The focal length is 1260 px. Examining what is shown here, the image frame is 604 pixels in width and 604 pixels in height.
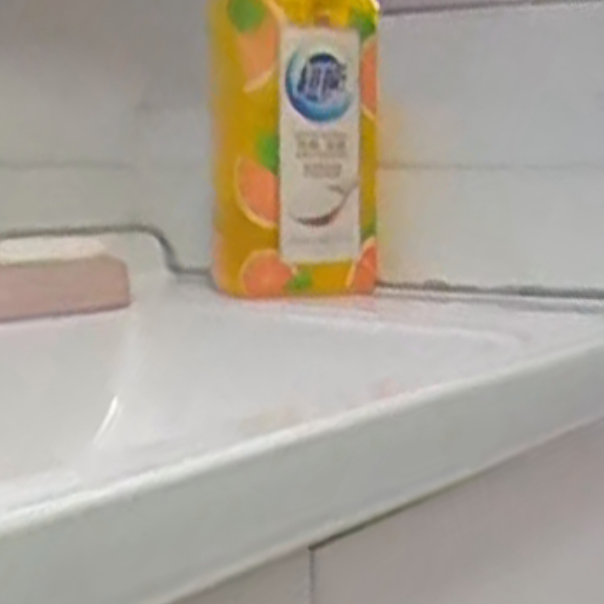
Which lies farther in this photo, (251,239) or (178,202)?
(178,202)

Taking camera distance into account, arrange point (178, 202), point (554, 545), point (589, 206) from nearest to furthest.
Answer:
point (554, 545), point (589, 206), point (178, 202)

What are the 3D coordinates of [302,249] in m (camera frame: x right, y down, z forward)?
(0.000, -0.035, 0.862)

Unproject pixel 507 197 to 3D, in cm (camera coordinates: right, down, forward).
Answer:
(16.1, -8.2, 99.0)

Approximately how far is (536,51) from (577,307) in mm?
288

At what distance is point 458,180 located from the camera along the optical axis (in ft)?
3.296

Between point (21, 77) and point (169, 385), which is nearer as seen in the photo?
point (169, 385)

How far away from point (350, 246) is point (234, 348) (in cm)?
10.8

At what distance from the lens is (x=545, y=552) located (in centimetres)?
72.3

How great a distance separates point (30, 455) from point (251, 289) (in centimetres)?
21.3

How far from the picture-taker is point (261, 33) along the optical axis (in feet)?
2.774

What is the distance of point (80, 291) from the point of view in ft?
2.840

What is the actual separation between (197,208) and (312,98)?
22.5cm

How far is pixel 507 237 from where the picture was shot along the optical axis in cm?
102.8

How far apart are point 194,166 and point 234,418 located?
302 millimetres

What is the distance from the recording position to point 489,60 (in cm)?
109.7

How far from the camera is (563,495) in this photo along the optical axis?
0.708 meters

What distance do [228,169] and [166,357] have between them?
0.442ft

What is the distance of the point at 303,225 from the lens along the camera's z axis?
86.4 centimetres

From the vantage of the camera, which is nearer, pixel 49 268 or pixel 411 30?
pixel 49 268

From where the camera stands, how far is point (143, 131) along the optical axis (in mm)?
1075

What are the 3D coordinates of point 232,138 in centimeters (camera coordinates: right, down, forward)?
(-4.5, -10.8, 85.4)

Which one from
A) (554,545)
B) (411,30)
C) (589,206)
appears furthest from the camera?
(411,30)
